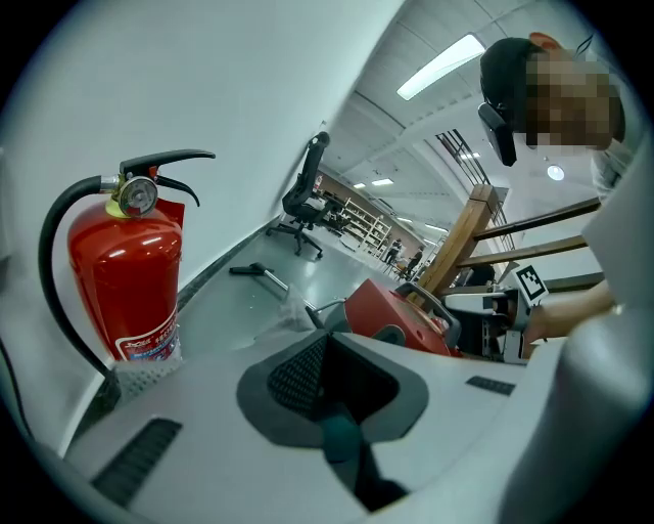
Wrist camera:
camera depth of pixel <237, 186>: 0.49 m
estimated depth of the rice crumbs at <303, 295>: rice crumbs not found
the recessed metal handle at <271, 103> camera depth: can't see any recessed metal handle
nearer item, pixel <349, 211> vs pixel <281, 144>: pixel <281, 144>
